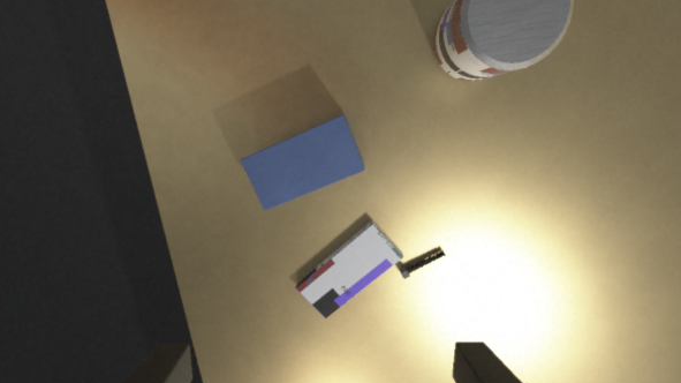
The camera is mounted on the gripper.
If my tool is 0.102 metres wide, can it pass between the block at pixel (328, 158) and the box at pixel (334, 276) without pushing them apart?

No

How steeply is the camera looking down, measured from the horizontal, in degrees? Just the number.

78

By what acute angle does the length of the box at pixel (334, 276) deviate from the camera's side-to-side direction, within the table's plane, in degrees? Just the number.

42

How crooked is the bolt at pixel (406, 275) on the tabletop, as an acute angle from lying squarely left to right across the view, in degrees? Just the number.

30

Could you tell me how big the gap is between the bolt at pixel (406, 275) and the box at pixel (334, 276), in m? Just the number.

0.010

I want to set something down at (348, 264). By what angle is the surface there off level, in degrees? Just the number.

0

